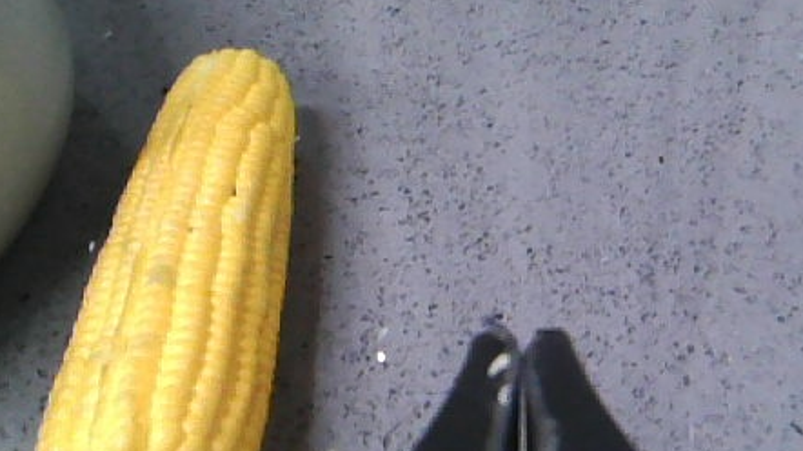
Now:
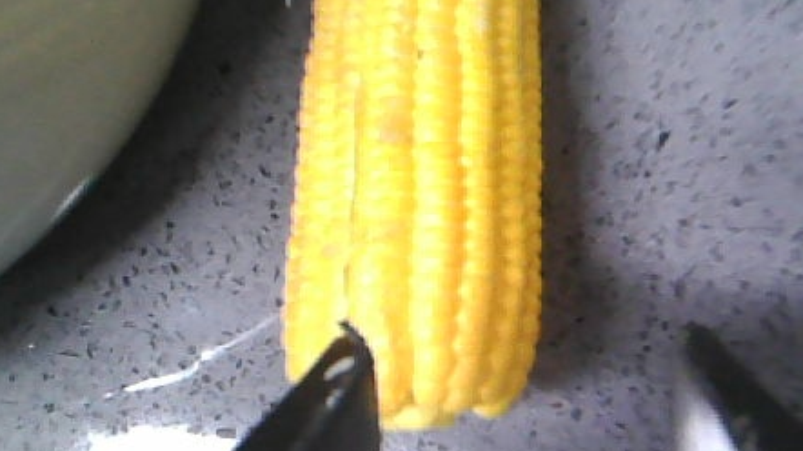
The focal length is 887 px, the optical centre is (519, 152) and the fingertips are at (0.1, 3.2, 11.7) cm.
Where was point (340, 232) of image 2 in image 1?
[104, 344]
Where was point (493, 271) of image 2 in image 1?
[225, 378]
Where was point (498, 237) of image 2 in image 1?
[233, 358]
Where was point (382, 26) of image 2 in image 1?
[165, 213]
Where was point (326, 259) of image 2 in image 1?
[87, 365]
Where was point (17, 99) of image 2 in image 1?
out of view
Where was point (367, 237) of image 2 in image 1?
[126, 347]
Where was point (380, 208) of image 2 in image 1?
[140, 326]
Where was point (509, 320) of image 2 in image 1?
[233, 419]
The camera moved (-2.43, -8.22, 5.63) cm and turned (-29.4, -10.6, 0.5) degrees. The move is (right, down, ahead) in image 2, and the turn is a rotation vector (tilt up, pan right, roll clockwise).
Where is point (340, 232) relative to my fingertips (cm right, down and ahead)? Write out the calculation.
In image 1: (104, 344)
Lens distortion: small
Without the rotation = (104, 344) rotated by (29.4, 10.6, -0.5) degrees = (286, -118)
Parallax in y = -118 - 232 = -350 px
Pixels from centre = -118 - 152 = -270 px
Depth = (focal length * move down - pixels from centre * move ahead) / parallax = (887 * (-8.22) - (-270) * 5.63) / (-350) = (-7291.14 - (-1520.1)) / (-350) = -5771.04 / (-350) = 16.5 cm
Right of the camera = (x - centre x) * depth / focal length = (340 - 519) * 16.5 / 887 = -3.3 cm
Down from the camera = (y - centre y) * depth / focal length = (232 - 152) * 16.5 / 887 = 1.5 cm
Offset = (right, down, depth) - fingertips = (-3.3, 1.5, 16.5) - (0.1, 3.2, 11.7) = (-3.4, -1.7, 4.8) cm
Would the fingertips close on that exact spot? no
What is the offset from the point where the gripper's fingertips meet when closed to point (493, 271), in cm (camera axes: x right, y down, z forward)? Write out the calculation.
In image 1: (225, 378)
Lens distortion: small
Without the rotation = (225, 378) rotated by (29.4, 10.6, -0.5) degrees = (401, -87)
Parallax in y = -87 - 271 = -358 px
Pixels from centre = -87 - 152 = -239 px
Depth = (focal length * move down - pixels from centre * move ahead) / parallax = (887 * (-8.22) - (-239) * 5.63) / (-358) = (-7291.14 - (-1345.57)) / (-358) = -5945.57 / (-358) = 16.6 cm
Right of the camera = (x - centre x) * depth / focal length = (493 - 519) * 16.6 / 887 = -0.5 cm
Down from the camera = (y - centre y) * depth / focal length = (271 - 152) * 16.6 / 887 = 2.2 cm
Offset = (right, down, depth) - fingertips = (-0.5, 2.2, 16.6) - (0.1, 3.2, 11.7) = (-0.6, -1.0, 4.9) cm
Would the fingertips close on that exact spot? no
